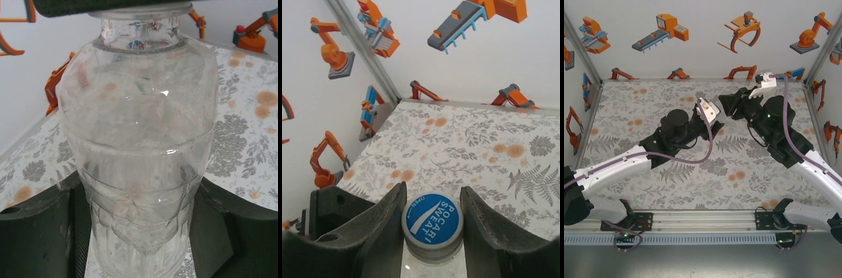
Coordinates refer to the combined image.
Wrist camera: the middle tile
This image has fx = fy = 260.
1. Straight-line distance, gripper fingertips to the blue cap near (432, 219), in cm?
3.0 centimeters.
